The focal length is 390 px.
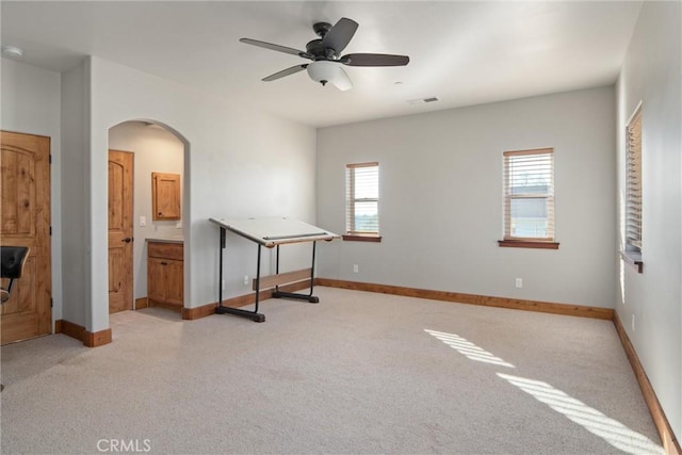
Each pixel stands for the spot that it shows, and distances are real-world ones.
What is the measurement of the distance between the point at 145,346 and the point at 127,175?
8.09 ft

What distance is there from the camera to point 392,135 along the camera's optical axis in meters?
6.07

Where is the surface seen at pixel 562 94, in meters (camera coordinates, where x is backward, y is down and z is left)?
(-4.79, -1.62, -2.68)

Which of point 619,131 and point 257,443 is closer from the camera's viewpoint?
point 257,443

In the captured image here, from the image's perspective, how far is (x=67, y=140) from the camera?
4.00 metres

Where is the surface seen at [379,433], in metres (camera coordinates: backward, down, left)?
(-2.24, 1.17, -0.22)

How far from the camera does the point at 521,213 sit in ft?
16.9

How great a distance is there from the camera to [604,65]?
3.92m

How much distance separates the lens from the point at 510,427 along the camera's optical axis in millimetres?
2299

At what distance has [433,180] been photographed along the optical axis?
571cm

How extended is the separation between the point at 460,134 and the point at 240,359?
13.4 feet

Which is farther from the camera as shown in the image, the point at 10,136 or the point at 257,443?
the point at 10,136

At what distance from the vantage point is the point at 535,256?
500 centimetres

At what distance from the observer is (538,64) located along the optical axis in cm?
388

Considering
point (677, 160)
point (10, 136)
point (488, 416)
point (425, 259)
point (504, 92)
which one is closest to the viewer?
point (677, 160)

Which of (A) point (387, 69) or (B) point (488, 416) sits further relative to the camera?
(A) point (387, 69)

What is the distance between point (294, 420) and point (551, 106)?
15.2 ft

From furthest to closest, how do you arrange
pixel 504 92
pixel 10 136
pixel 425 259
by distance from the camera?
pixel 425 259 > pixel 504 92 > pixel 10 136

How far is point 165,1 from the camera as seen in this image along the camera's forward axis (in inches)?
107

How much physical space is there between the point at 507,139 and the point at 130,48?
4391mm

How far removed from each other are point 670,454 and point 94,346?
168 inches

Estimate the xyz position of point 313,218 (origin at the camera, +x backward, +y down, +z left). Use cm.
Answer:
(-682, -15, 47)

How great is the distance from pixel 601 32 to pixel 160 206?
17.4ft
